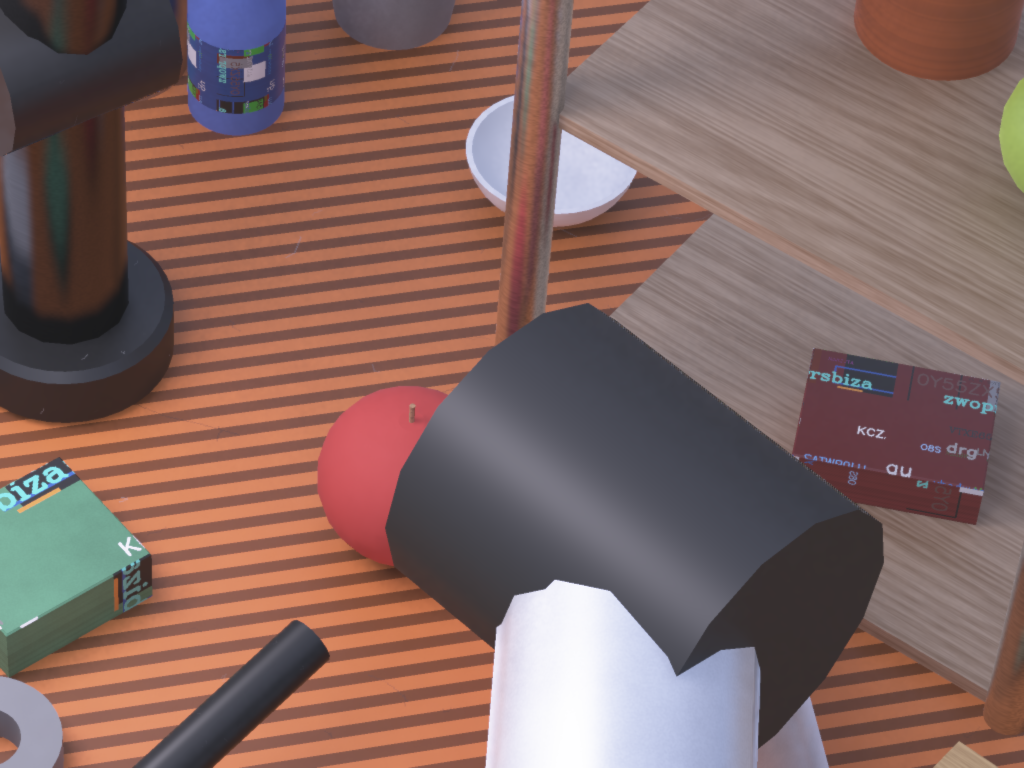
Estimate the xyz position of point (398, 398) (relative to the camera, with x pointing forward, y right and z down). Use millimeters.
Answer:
(1783, -51, 6)

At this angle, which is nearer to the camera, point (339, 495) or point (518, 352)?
point (518, 352)

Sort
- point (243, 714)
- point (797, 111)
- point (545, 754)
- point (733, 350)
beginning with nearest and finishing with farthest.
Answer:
point (545, 754) → point (243, 714) → point (797, 111) → point (733, 350)

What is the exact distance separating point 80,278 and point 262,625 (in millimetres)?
179

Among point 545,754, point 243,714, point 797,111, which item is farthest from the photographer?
point 797,111

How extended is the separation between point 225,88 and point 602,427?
82.7cm

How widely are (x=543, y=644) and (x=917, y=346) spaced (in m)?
0.782

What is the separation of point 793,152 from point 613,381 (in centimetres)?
53.8

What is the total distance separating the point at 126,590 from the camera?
1776 millimetres

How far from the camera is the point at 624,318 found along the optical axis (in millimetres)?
1912

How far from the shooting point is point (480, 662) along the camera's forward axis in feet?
5.838

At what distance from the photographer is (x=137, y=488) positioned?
1.835 metres

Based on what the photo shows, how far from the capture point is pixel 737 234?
1.954 meters

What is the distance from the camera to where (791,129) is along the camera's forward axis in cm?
171.7

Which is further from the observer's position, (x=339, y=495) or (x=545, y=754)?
(x=339, y=495)

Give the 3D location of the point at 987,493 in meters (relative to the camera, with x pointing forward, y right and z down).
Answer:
(1.852, 0.220, 0.051)

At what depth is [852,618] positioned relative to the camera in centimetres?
121.9

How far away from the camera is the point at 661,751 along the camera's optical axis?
44.45 inches

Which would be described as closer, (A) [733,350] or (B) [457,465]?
(B) [457,465]

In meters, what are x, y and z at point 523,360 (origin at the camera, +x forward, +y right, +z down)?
(1.189, 0.003, -0.007)

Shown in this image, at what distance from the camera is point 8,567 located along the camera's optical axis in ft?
5.778

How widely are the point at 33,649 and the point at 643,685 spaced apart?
665 millimetres

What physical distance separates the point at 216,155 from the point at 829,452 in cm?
35.9
